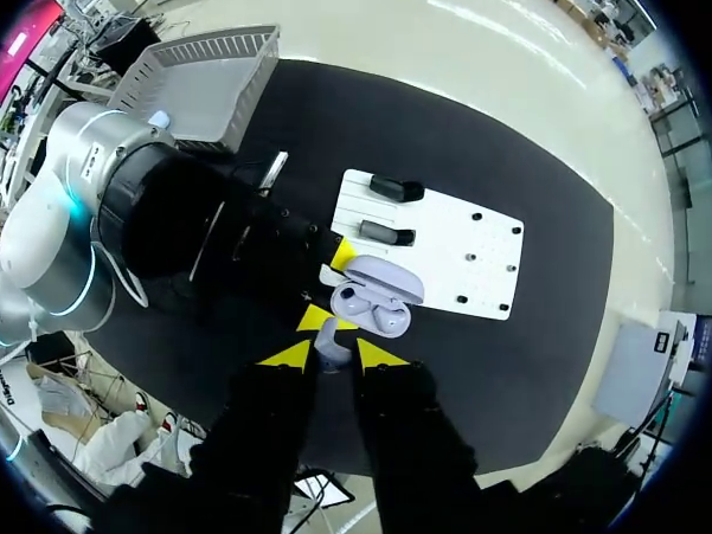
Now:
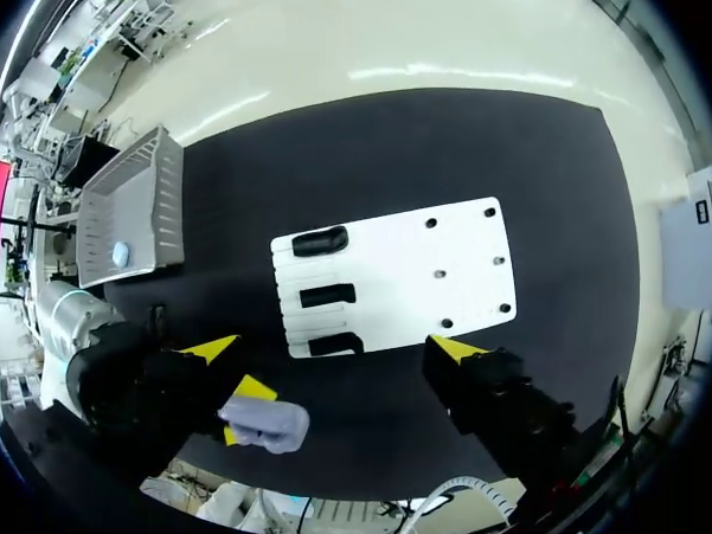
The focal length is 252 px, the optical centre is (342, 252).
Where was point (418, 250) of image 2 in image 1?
[461, 232]
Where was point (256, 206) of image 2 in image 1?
[339, 137]
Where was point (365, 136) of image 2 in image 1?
[448, 131]
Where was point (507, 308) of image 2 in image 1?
[505, 308]
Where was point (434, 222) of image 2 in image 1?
[479, 216]
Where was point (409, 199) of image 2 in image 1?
[465, 191]
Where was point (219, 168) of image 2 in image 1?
[313, 91]
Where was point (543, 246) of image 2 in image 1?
[541, 275]
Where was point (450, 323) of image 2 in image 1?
[465, 300]
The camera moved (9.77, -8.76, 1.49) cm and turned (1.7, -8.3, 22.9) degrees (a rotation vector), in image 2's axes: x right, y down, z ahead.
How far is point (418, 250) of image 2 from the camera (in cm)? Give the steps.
In image 1: (461, 232)
Lens distortion: too large to triangulate
Depth ≈ 28.4 cm
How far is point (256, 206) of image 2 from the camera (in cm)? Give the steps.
In image 1: (339, 137)
Lens distortion: too large to triangulate
Depth ≈ 32.4 cm
